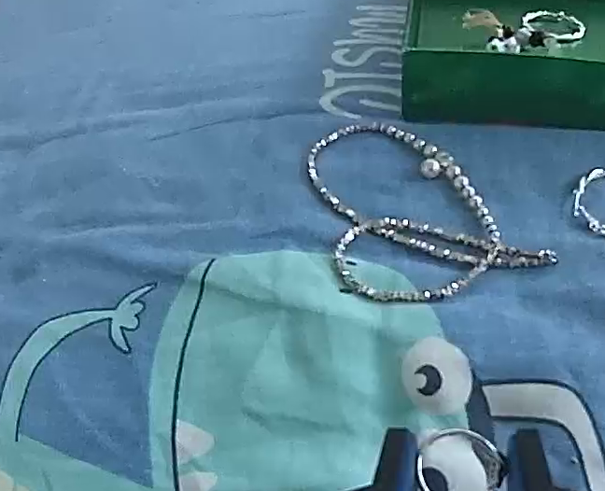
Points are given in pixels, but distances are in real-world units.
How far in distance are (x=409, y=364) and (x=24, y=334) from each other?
0.484 feet

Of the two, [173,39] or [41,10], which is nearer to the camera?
[173,39]

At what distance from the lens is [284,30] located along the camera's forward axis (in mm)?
344

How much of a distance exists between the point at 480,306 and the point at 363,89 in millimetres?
139

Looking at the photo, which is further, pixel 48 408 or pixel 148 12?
pixel 148 12

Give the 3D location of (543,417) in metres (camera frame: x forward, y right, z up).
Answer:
(0.150, 0.069, -0.050)

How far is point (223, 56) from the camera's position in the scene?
329mm

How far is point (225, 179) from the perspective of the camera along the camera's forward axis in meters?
0.242

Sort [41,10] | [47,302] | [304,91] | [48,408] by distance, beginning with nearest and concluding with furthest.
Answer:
1. [48,408]
2. [47,302]
3. [304,91]
4. [41,10]

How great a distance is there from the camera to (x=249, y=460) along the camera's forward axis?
158 mm

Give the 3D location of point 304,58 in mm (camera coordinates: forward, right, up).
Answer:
(308, -3, 103)

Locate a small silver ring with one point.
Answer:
(460, 470)

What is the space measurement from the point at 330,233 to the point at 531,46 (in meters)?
0.170

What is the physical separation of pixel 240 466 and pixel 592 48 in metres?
0.290

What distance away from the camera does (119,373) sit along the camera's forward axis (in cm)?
18.5

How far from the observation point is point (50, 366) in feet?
0.631

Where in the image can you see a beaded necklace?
(407, 226)

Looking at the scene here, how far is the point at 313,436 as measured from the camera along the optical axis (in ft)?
0.524

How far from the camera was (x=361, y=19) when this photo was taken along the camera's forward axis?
1.129ft
